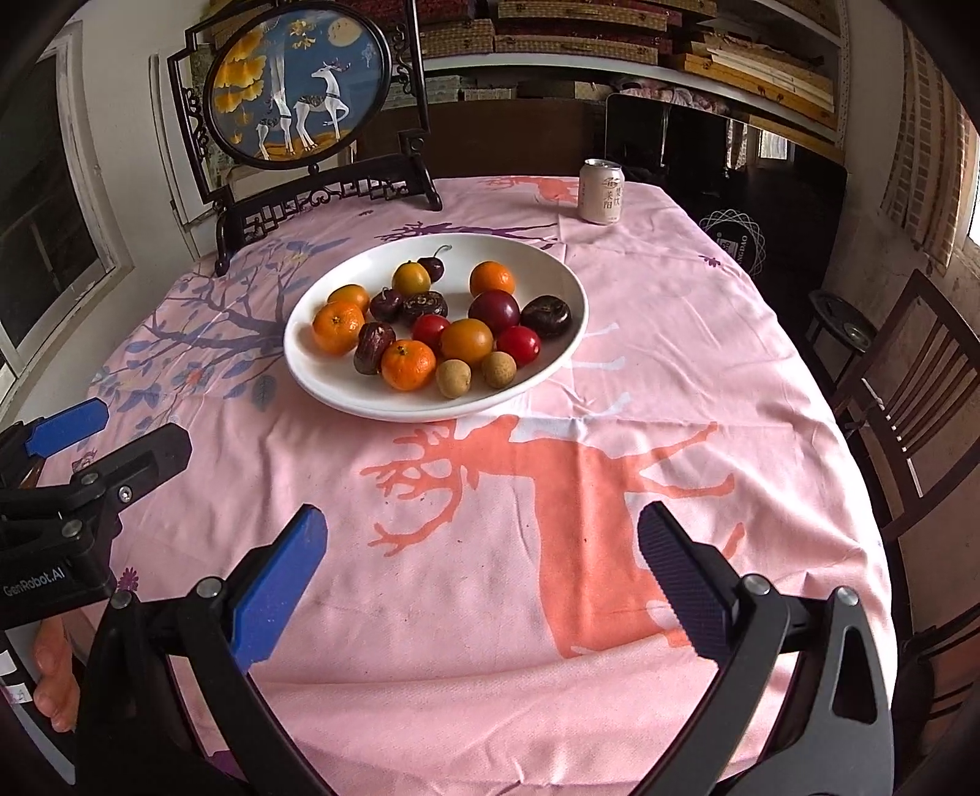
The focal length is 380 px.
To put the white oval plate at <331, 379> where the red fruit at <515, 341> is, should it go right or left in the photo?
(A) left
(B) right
B
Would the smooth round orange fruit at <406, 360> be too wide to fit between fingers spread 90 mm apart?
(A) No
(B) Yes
A
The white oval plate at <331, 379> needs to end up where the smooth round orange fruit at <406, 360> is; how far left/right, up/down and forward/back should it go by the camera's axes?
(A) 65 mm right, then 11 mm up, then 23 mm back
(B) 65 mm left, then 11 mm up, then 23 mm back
A
